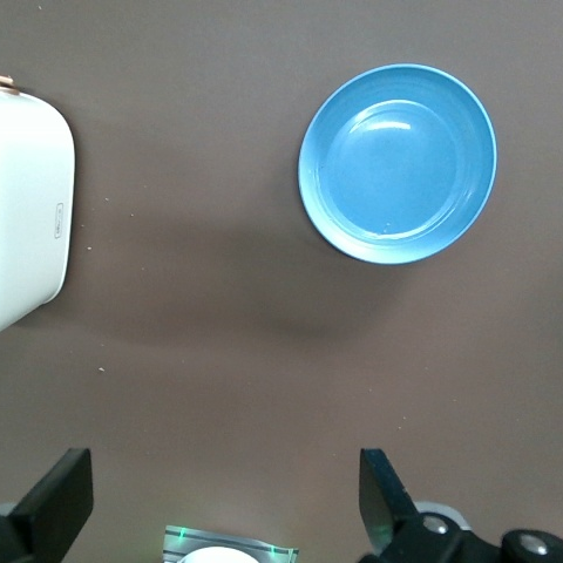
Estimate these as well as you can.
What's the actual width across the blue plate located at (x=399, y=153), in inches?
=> 8
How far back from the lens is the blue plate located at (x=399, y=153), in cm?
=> 47
